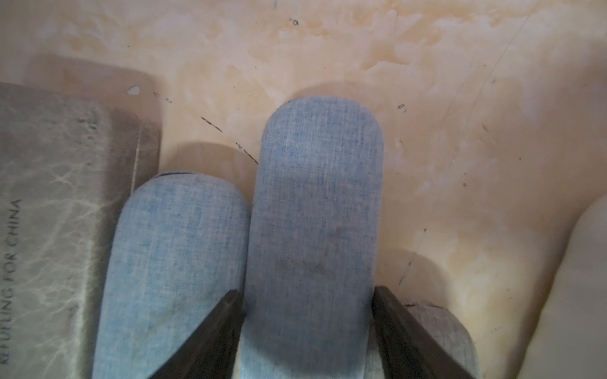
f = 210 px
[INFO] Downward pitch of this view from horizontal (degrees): 89
